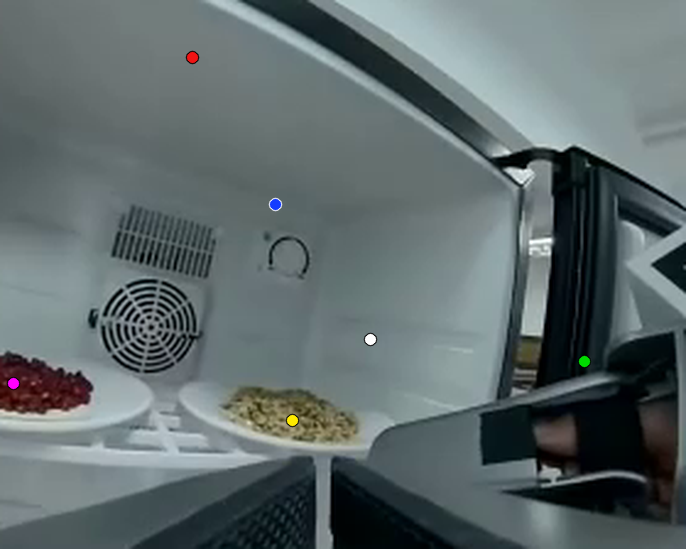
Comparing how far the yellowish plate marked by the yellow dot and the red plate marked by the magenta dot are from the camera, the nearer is the red plate.
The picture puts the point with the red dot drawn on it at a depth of 15.3 centimeters.
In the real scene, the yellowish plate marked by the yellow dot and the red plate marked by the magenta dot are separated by 15.5 centimeters, point to point.
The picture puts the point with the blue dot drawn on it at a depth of 35.2 centimeters.
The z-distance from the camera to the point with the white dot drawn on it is 32.5 centimeters.
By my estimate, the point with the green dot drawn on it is 20.0 centimeters from the camera.
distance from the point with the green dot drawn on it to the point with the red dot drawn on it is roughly 27.1 centimeters
